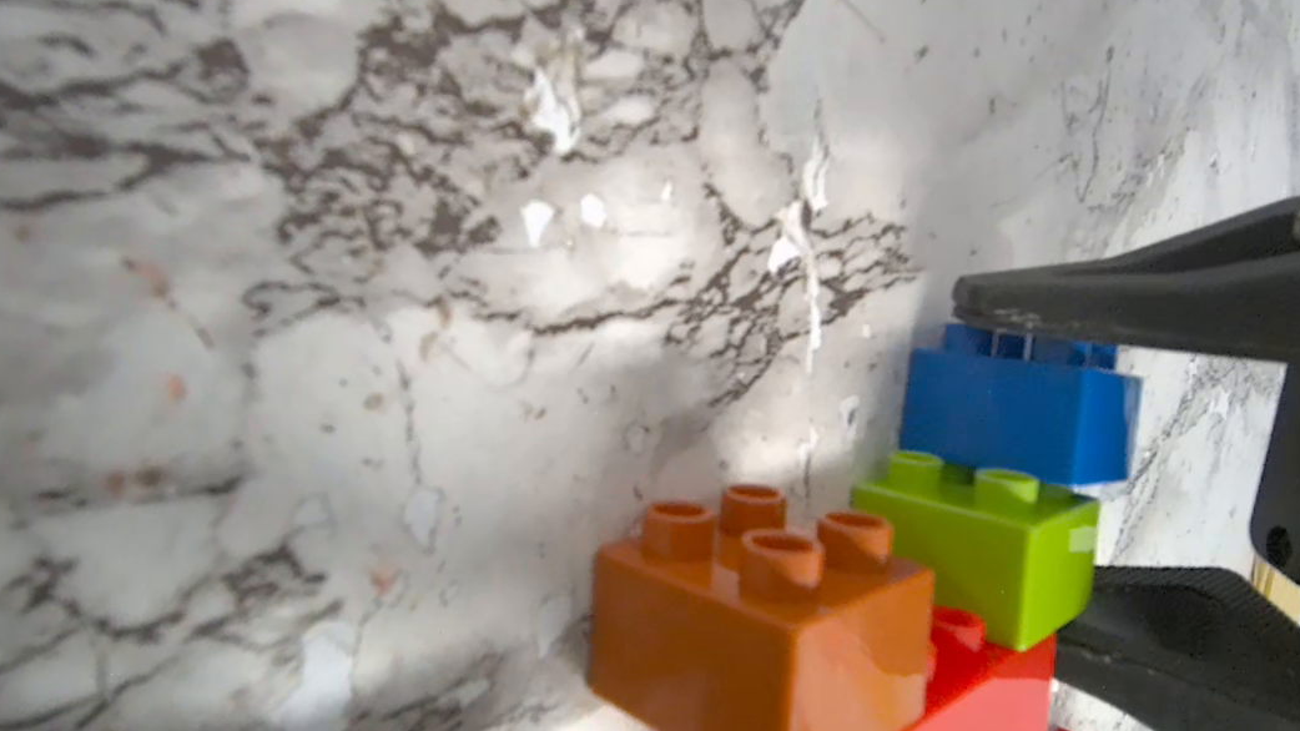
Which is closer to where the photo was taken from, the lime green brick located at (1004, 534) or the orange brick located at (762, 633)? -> the orange brick
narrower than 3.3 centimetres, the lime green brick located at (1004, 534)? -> yes
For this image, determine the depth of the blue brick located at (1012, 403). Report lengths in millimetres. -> 143 millimetres
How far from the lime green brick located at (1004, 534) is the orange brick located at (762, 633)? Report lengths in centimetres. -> 6 centimetres
